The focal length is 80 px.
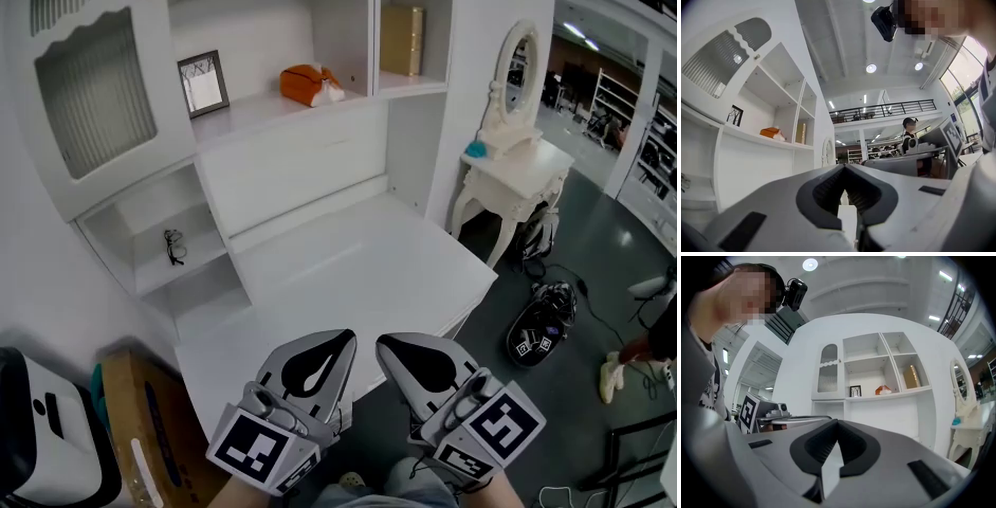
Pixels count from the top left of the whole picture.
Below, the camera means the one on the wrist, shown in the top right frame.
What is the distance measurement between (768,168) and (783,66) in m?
0.81

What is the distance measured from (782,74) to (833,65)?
3.75 metres

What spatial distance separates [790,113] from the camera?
57.6 centimetres

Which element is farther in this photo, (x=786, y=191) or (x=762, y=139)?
(x=762, y=139)

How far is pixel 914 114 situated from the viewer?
363.4 cm

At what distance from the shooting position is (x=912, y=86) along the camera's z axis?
11.997 ft

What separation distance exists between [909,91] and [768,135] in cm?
610.2

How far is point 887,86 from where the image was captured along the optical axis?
3.85 meters

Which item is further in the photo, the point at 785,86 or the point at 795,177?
the point at 785,86

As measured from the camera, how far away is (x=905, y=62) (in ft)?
9.97

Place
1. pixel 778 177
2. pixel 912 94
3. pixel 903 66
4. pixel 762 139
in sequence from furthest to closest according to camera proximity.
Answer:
pixel 912 94, pixel 903 66, pixel 778 177, pixel 762 139

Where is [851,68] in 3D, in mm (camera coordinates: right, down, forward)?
(668, -2813, 3635)

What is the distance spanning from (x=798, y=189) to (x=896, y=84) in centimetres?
540.8

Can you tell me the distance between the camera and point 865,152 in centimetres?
384.5

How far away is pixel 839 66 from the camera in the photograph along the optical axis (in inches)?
139.15

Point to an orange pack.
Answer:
[771,132]

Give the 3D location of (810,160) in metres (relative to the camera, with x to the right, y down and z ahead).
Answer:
(-0.258, 0.330, 0.746)

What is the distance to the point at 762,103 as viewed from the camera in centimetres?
49.3
